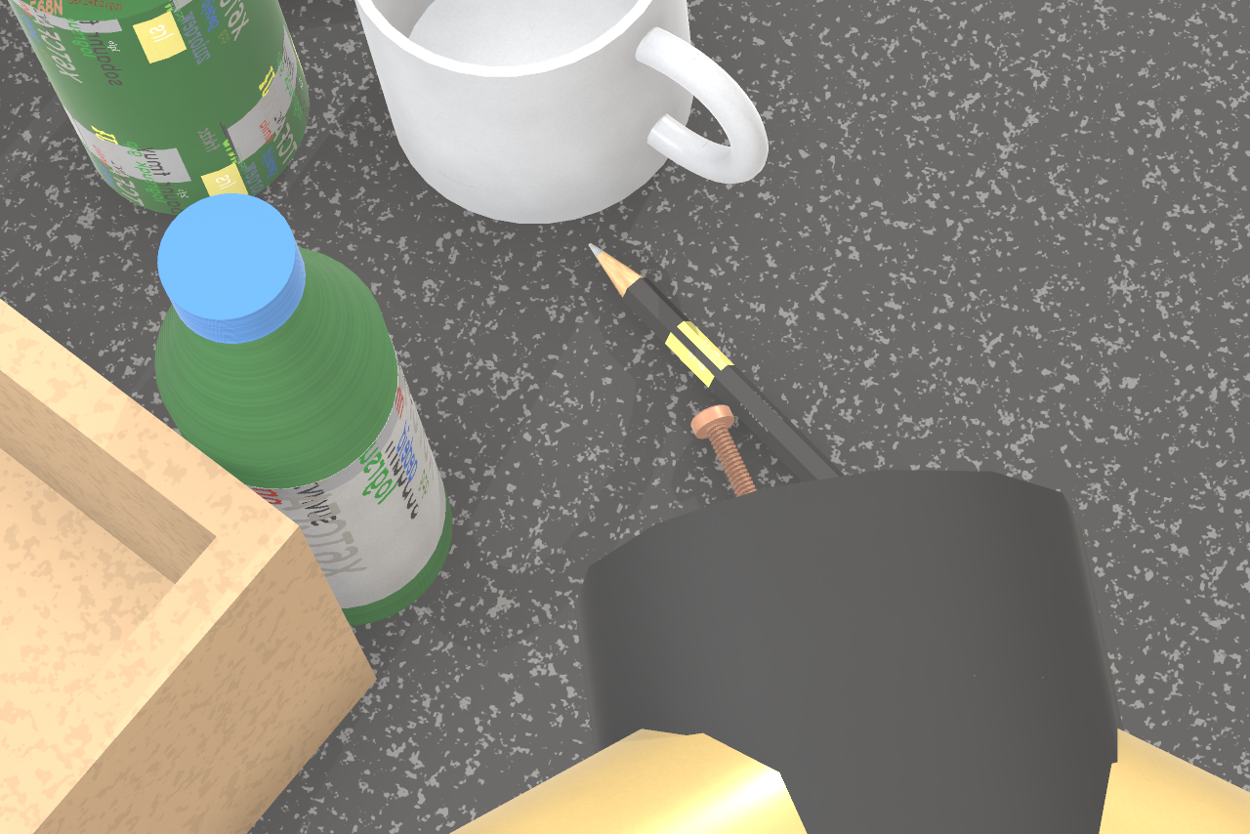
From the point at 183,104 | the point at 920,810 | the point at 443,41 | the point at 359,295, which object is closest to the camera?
the point at 920,810

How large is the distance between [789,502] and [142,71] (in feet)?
0.899

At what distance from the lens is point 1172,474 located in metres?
0.798

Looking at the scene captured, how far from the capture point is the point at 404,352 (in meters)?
0.827

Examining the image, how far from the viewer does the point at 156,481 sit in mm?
688

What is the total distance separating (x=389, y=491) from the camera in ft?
2.403

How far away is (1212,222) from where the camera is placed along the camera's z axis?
0.824 m

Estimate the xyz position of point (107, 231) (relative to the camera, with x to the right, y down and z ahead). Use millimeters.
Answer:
(-146, -52, 847)

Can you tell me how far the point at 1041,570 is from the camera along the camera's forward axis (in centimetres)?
57.1

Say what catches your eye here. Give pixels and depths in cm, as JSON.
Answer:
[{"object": "pencil", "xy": [718, 372], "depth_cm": 80.8}]

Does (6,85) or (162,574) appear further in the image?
(6,85)

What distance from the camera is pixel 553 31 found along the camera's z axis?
2.809 feet

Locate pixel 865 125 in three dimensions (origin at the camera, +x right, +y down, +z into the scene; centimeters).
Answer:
(6.8, -8.2, 84.3)

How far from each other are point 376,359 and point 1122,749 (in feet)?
0.675

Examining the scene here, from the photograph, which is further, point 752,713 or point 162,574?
point 162,574

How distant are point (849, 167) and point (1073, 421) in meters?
0.097

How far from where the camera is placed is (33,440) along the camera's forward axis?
0.762 m

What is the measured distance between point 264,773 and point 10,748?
0.246 feet
